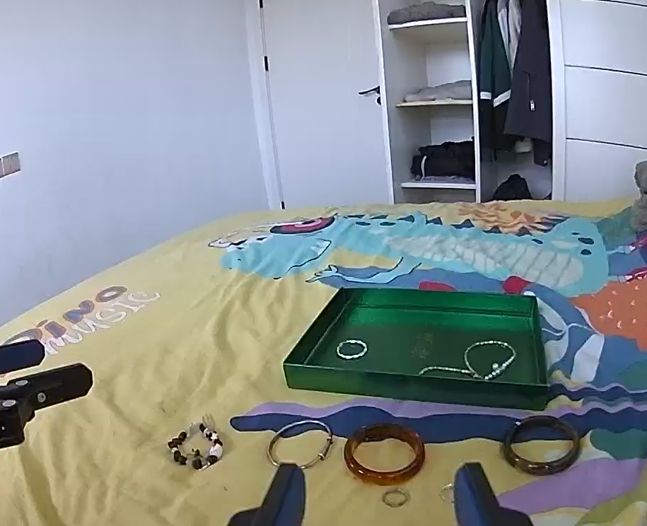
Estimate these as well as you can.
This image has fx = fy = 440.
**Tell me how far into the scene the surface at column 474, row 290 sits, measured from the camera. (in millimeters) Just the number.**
668

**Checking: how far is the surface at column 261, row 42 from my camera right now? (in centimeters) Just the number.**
262.1

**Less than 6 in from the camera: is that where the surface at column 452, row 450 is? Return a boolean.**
false

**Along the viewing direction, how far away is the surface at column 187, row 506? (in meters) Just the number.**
0.350

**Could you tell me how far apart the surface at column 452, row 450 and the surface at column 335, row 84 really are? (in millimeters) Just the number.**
2463

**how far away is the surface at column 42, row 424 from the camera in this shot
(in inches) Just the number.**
18.9

